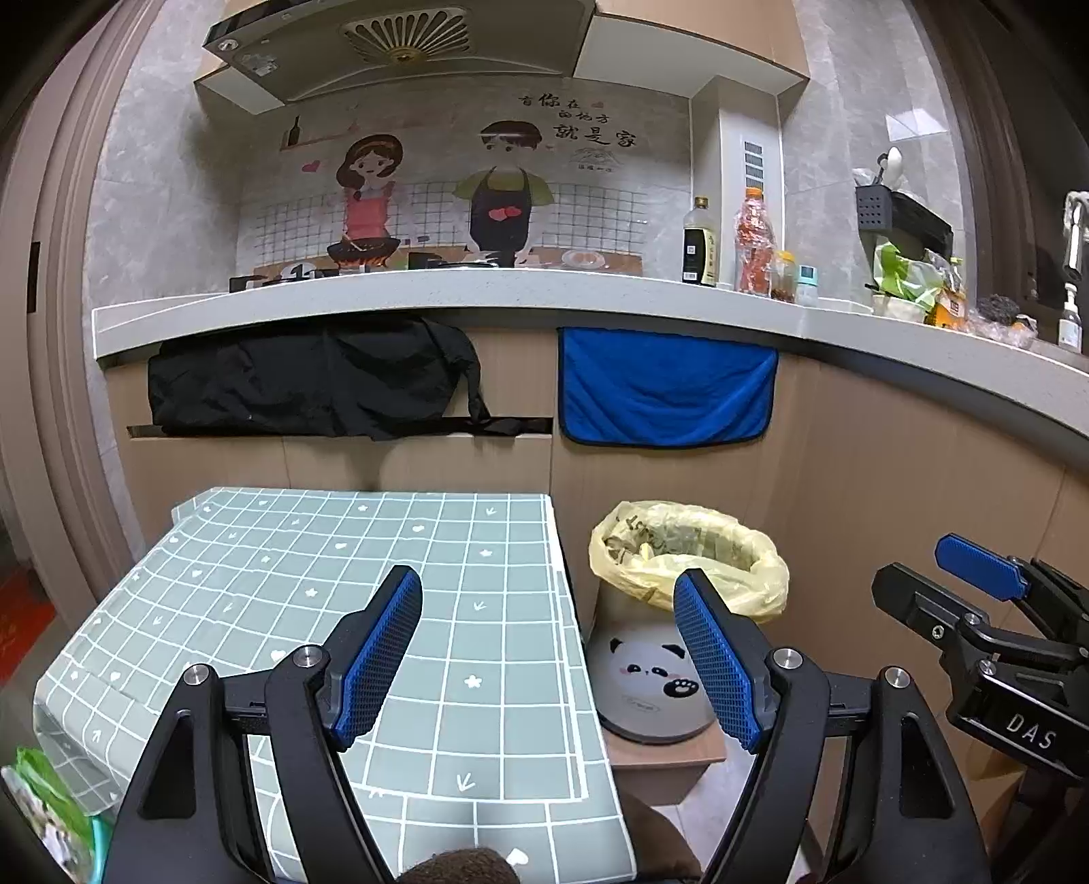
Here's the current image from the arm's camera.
**Need depth of the kitchen counter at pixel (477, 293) from the camera. Give it in centimeters. Tell me briefly.**
Maybe 52.2 cm.

**width of the blue towel, in centimeters? Tell me briefly.**
Maybe 17.6 cm.

**Which sits closer to the camera, the blue towel or the white panda-face trash bin, in this frame? Tell me briefly.**
Pretty sure it's the white panda-face trash bin.

